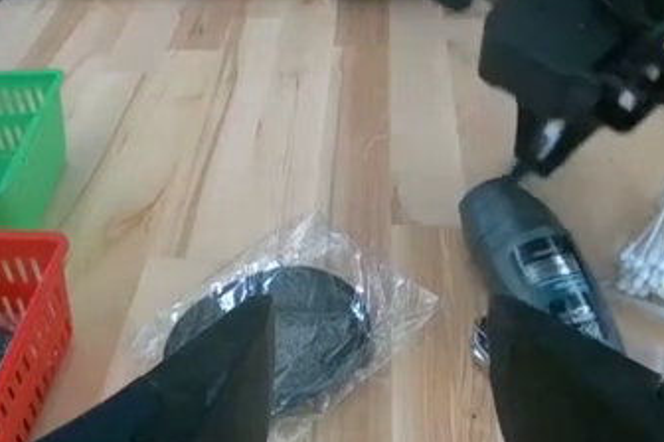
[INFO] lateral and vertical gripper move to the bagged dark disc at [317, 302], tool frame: Left by 2 cm, down by 9 cm
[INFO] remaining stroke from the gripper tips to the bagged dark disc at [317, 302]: 18 cm
